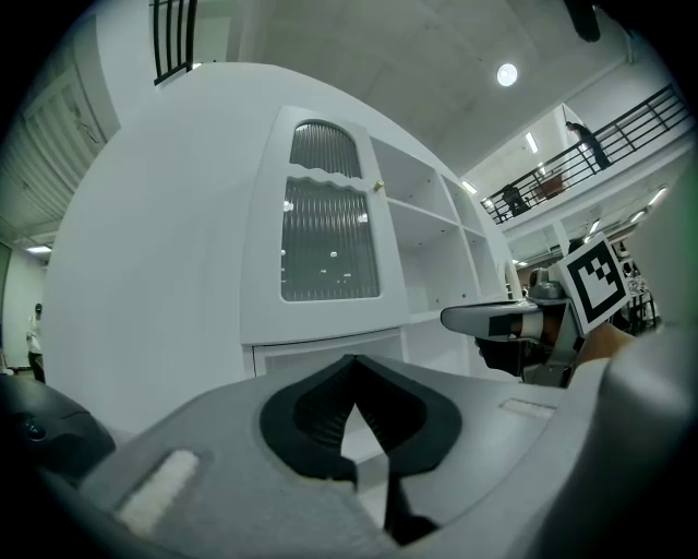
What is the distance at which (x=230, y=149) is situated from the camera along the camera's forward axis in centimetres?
49.5

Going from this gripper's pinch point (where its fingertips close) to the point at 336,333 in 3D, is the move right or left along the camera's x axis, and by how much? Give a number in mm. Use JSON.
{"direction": "left", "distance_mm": 30}

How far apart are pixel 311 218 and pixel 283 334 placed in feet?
0.674

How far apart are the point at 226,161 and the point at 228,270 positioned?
465 mm

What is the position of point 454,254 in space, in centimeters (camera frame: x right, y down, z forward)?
(41.1, -8.8, 58.7)

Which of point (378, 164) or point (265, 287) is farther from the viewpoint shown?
point (378, 164)

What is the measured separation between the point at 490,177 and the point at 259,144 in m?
6.152

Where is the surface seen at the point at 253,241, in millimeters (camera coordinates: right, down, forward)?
(-149, -54, 230)

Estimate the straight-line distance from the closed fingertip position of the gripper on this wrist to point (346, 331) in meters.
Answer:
0.151

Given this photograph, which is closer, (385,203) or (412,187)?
(385,203)

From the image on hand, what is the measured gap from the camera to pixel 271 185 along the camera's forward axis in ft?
0.867

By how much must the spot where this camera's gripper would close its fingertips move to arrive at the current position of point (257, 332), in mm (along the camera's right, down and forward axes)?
(-135, 23, 93)

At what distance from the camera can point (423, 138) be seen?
11.279 feet

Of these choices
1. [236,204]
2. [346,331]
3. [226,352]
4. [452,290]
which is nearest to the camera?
[346,331]

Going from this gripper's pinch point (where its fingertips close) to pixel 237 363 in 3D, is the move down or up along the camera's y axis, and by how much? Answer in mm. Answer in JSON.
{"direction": "down", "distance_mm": 178}

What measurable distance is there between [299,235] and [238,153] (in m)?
0.623

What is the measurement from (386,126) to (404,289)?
150.6 cm

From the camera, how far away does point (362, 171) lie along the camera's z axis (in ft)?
1.229

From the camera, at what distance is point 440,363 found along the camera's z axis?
65.4 cm

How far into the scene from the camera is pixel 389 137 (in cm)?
103.2

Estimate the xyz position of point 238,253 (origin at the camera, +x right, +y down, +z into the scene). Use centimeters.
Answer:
(-33.7, -7.0, 43.8)

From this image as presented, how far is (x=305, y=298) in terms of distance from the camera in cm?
25.4

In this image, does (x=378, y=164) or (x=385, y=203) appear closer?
(x=385, y=203)

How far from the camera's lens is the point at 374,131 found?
94.7 cm

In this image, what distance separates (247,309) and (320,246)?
0.515ft

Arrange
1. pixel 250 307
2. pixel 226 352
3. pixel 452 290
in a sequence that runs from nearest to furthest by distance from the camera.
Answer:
pixel 250 307, pixel 226 352, pixel 452 290

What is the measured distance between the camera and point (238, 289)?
0.416 metres
